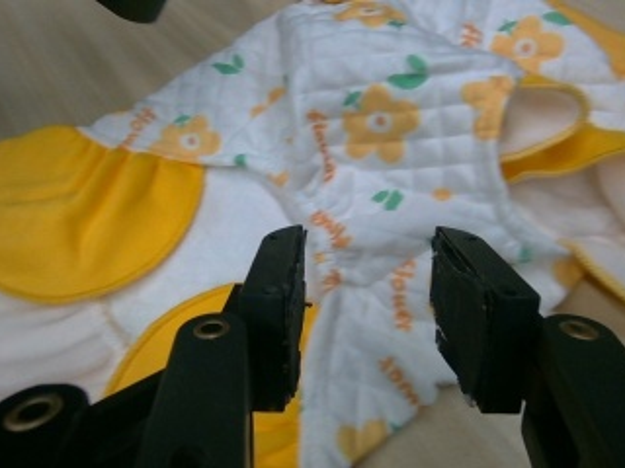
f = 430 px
> the surface at (577,166) further than 0.11 m from cam
yes
> The surface at (610,184) is how far from the camera? (in m) Leave out the unit.
0.152
> Please give distance of the surface at (264,365) from the surface at (577,166). (in m) Leave out the unit.
0.131
> Between the surface at (51,158) and the surface at (493,143), what's the distance? (in m) Leave out the unit.
0.197
